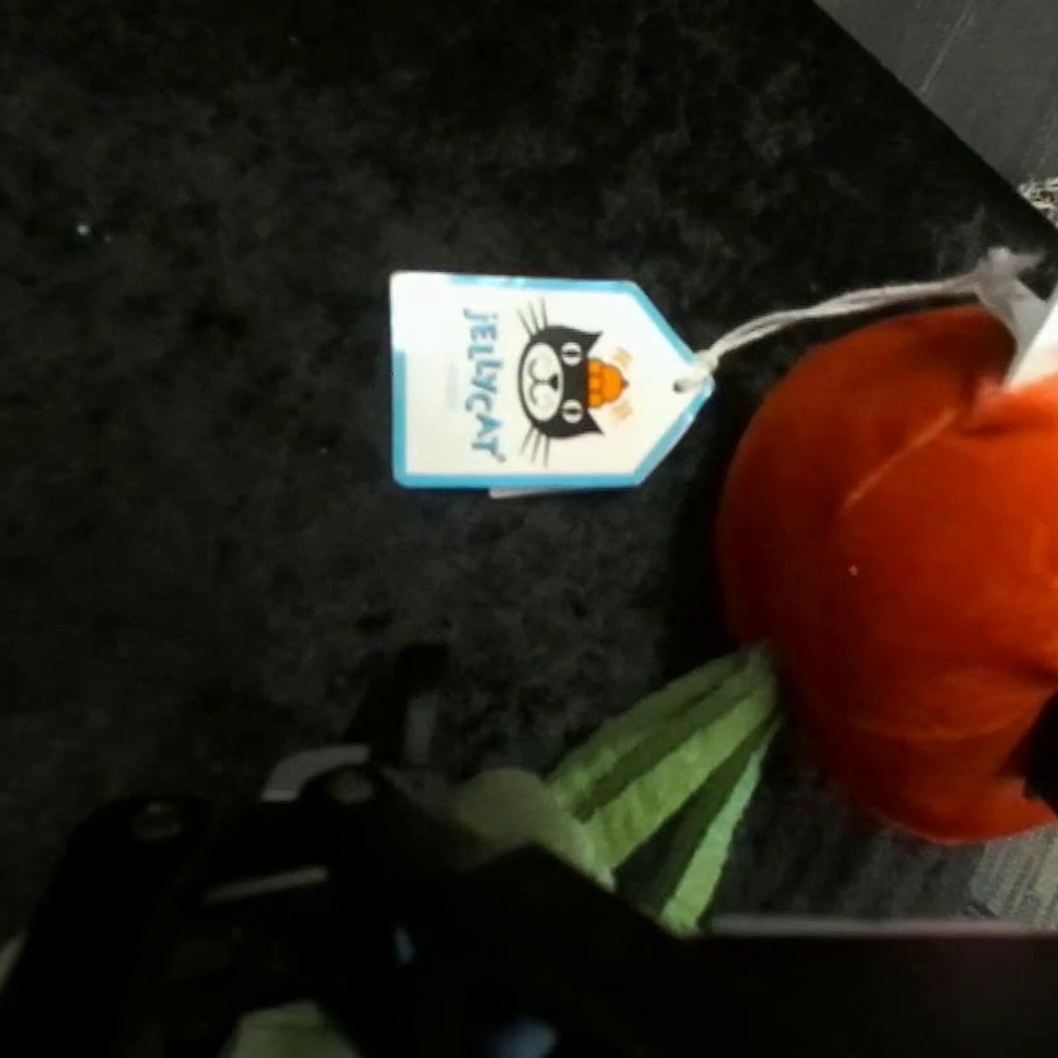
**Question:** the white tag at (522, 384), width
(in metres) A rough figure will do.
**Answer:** The white tag at (522, 384): about 0.04 metres.

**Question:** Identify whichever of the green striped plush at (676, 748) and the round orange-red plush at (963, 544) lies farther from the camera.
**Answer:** My answer is the green striped plush.

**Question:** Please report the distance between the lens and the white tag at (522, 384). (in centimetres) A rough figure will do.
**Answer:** Estimated at 18 centimetres.

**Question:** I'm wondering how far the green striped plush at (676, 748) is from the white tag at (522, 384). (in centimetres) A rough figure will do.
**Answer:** About 7 centimetres.

